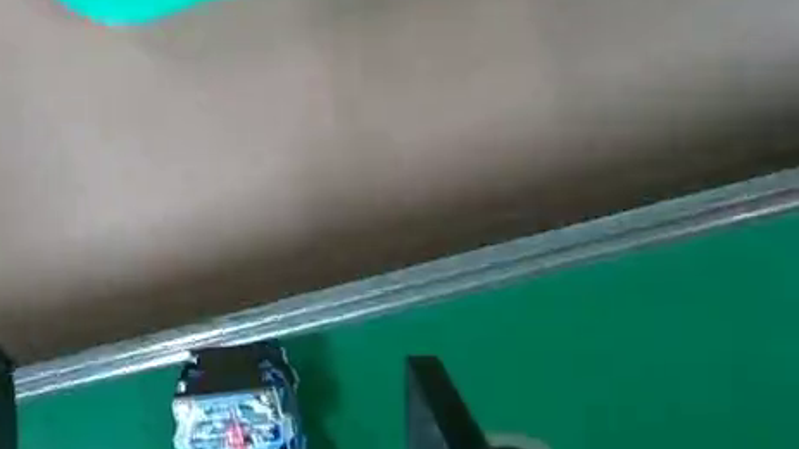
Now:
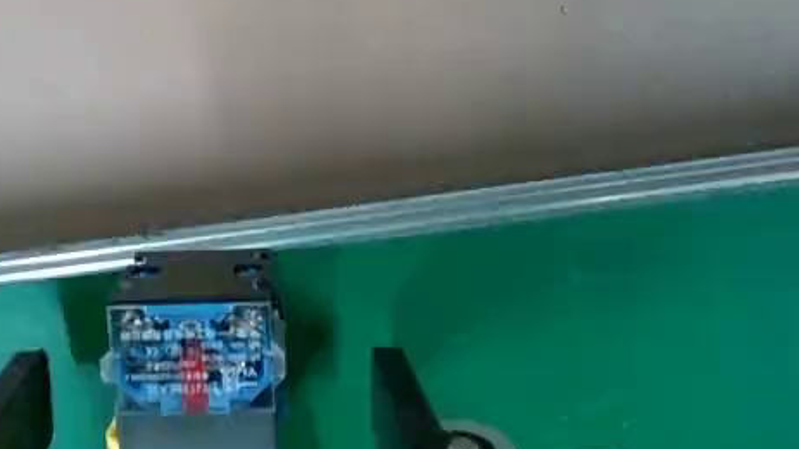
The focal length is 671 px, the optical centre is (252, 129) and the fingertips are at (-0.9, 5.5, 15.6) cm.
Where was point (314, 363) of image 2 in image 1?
[328, 408]
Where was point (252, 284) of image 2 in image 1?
[267, 373]
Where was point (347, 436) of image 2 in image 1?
out of view
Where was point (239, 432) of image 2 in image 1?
out of view
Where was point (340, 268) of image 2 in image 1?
[337, 342]
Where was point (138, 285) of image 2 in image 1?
[190, 383]
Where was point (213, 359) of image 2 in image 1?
[245, 429]
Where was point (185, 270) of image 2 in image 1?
[219, 367]
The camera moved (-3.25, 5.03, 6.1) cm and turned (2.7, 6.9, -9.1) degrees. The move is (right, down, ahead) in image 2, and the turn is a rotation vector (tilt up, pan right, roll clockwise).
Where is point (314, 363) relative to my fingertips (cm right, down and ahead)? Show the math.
Match in image 1: (328, 408)
Lens distortion: small
Without the rotation = (328, 408) rotated by (-2.7, -6.9, 9.1) degrees = (200, 447)
Parallax in x = 200 − 314 = -114 px
Pixels from centre = 200 − 252 = -52 px
Depth = (focal length × move right − pixels from centre × move ahead) / parallax = (671 × (-3.25) − (-52) × 6.1) / (-114) = (-2180.75 − (-317.2)) / (-114) = -1863.55 / (-114) = 16.3 cm
Right of the camera = (x − centre x) × depth / focal length = (314 − 252) × 16.3 / 671 = 1.5 cm
Down from the camera = (y − centre y) × depth / focal length = (363 − 129) × 16.3 / 671 = 5.7 cm
From the fingertips = (right, down, depth) − fingertips = (1.5, 5.7, 16.3) − (-0.9, 5.5, 15.6) = (2.4, 0.2, 0.7) cm
Between the fingers? maybe
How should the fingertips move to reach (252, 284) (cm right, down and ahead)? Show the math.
Match in image 1: (267, 373)
Lens distortion: small
Without the rotation = (267, 373) rotated by (-2.7, -6.9, 9.1) degrees = (143, 404)
Parallax in y = 404 − 284 = 120 px
Pixels from centre = 404 − 129 = 275 px
Depth = (focal length × move down − pixels from centre × move ahead) / parallax = (671 × 5.03 − 275 × 6.1) / 120 = (3375.13 − 1677.5) / 120 = 1697.63 / 120 = 14.1 cm
Right of the camera = (x − centre x) × depth / focal length = (252 − 252) × 14.1 / 671 = 0.0 cm
Down from the camera = (y − centre y) × depth / focal length = (284 − 129) × 14.1 / 671 = 3.3 cm
From the fingertips = (right, down, depth) − fingertips = (0.0, 3.3, 14.1) − (-0.9, 5.5, 15.6) = (0.9, -2.2, -1.5) cm
Between the fingers? no
